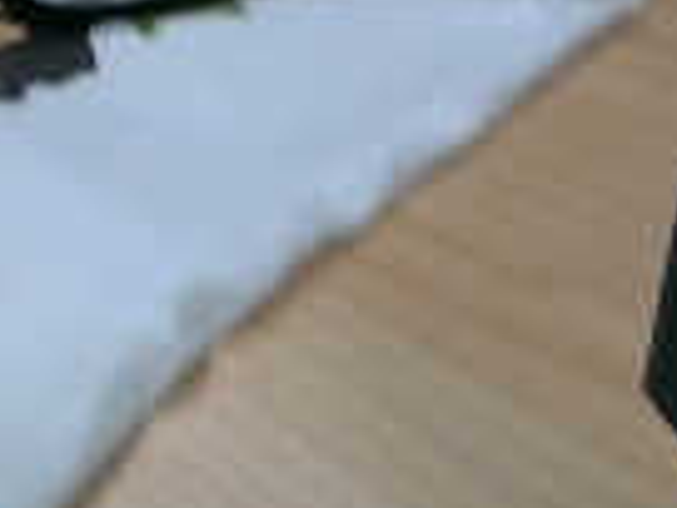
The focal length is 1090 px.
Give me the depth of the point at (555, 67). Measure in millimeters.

260 mm

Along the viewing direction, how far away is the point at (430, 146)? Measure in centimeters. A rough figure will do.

23 cm

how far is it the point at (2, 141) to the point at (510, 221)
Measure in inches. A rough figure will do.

4 in

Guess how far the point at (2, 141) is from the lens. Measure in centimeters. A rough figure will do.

23 cm

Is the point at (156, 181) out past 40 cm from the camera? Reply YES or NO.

NO

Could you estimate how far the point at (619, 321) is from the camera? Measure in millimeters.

206 mm

